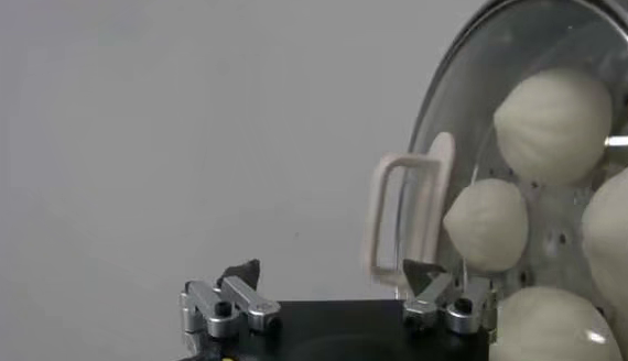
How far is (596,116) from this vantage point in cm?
22.2

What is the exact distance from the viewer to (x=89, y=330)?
1.784ft

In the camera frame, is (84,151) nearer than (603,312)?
No

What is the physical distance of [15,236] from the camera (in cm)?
54.5

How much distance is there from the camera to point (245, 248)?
54.2cm

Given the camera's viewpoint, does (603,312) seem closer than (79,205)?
Yes

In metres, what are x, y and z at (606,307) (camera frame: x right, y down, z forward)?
(0.167, 0.073, 0.207)

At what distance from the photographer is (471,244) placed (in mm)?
303

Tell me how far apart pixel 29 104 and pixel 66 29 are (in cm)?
12.7

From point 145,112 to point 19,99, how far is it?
0.648 ft

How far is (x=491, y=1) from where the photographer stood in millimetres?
256

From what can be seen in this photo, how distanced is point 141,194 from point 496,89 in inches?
19.11

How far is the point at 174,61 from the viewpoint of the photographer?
1.759ft

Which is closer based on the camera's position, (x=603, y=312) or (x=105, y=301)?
(x=603, y=312)

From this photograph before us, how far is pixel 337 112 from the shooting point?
0.538 m

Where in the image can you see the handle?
[411, 207]

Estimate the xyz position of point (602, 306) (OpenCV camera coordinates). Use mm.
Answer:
(168, 73, 211)

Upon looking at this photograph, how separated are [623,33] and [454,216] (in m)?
0.168
